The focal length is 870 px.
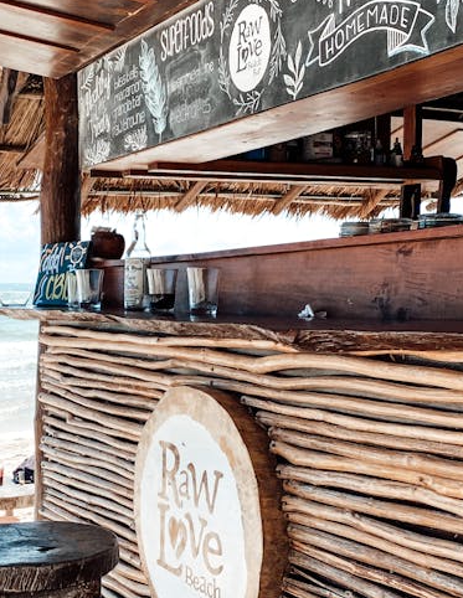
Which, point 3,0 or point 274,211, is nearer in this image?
point 3,0

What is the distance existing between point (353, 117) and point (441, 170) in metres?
1.99

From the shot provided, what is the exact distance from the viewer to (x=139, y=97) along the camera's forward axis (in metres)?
3.42

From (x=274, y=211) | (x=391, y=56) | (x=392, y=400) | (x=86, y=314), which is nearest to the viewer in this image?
(x=392, y=400)

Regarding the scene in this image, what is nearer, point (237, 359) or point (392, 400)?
point (392, 400)

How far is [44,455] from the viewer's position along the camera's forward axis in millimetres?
3645

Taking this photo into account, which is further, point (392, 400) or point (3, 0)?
point (3, 0)

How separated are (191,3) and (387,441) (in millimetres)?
1870

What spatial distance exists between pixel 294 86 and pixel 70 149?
1.64 metres

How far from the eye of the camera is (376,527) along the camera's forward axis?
1.87 meters

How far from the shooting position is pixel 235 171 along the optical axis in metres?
4.63

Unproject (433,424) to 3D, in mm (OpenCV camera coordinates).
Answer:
(393, 248, 1733)

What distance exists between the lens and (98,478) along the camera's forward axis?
3171 millimetres

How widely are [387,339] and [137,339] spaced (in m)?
1.38

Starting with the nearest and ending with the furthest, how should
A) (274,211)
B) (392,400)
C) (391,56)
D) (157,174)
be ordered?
(392,400) < (391,56) < (157,174) < (274,211)

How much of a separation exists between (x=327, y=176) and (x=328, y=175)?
0.02 meters

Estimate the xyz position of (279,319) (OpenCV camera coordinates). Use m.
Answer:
(0.12, 0.05, 2.25)

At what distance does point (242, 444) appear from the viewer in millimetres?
2178

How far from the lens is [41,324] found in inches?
145

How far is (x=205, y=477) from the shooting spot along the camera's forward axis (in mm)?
2326

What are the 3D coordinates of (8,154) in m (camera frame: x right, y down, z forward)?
(-1.47, -0.95, 5.61)

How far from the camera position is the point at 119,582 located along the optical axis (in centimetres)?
296

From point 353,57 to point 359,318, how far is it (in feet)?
2.38
